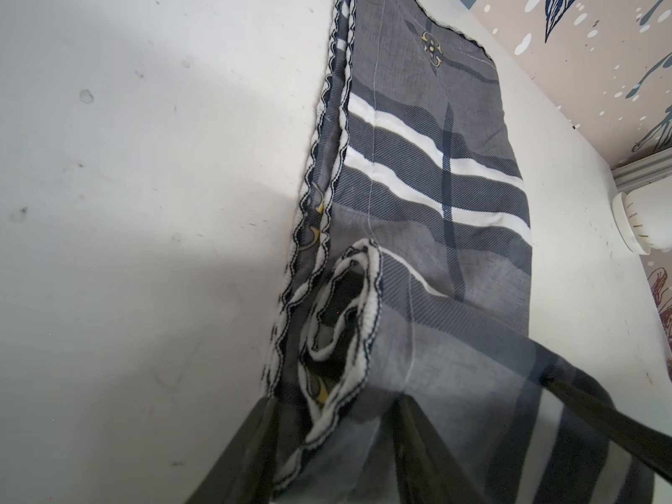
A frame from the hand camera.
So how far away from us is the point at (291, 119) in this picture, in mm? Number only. 157
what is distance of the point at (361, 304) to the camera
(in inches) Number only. 3.5
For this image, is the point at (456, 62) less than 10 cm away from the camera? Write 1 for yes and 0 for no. 0
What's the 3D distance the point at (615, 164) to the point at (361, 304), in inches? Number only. 34.1
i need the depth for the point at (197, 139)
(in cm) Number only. 12.6
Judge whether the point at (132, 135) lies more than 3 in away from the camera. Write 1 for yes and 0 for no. 1
